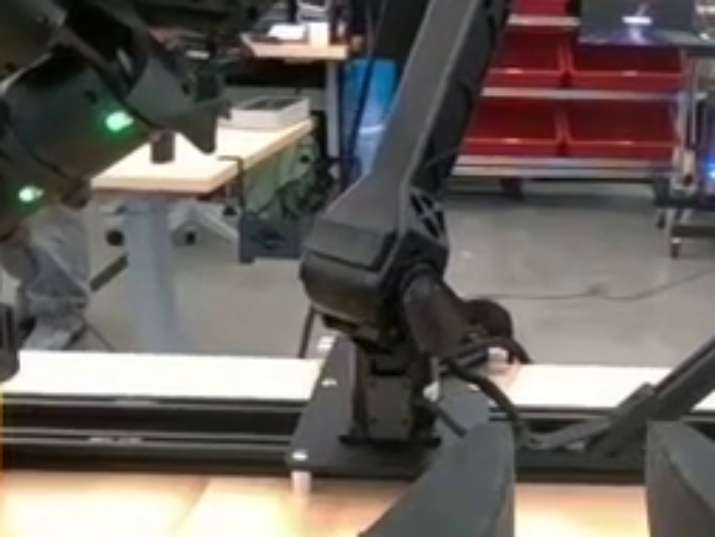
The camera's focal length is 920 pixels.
The point at <524, 60> is it farther from camera than the point at <439, 83>? (Y/N)
=> Y
Depth estimate for the point at <159, 230>, please.
=> 2.36 m
Is the point at <580, 134> less than 3 m away from where the picture was taken? (Y/N)
=> N
I need to know which of the point at <617, 46> and the point at <46, 515> is farther from the camera.
=> the point at <617, 46>
What's the camera's distance to the point at <620, 91>?
=> 3.82 m
